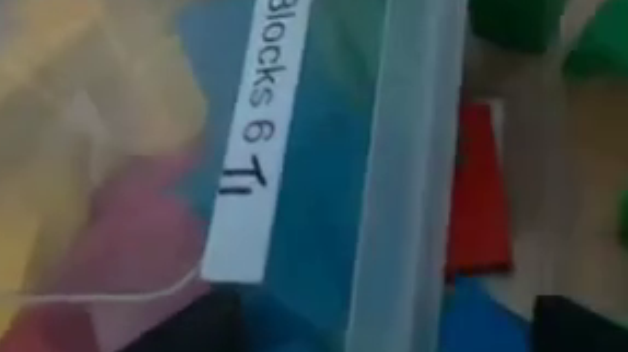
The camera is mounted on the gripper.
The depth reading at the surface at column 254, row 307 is 4.2 inches.
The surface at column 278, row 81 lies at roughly 4.7 inches from the camera.
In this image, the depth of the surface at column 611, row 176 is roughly 10.3 inches.
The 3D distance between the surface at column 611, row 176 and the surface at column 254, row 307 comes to 7.8 inches.
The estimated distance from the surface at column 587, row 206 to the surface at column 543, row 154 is 1.0 inches.
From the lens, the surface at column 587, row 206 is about 10.3 inches away.
